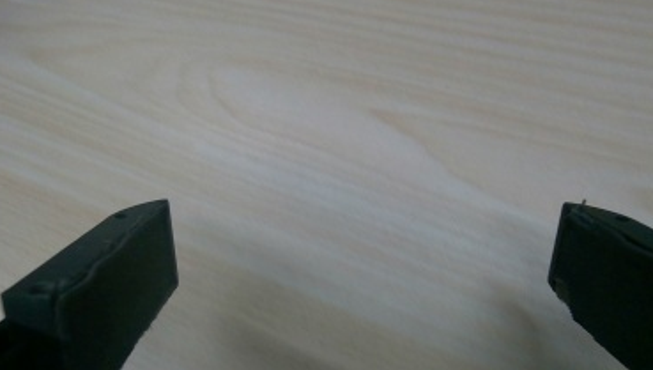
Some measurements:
In the actual world, pixel (579, 238) is how far from pixel (301, 346)? Reply in plain English.
I get 72 mm.
Which of these two is further from the camera: pixel (246, 234), pixel (611, 45)? Reply in plain English.
Pixel (611, 45), it's more distant.
So how far away from us is pixel (560, 296) in this picture? Reply in plain English.
Estimated at 82 mm.
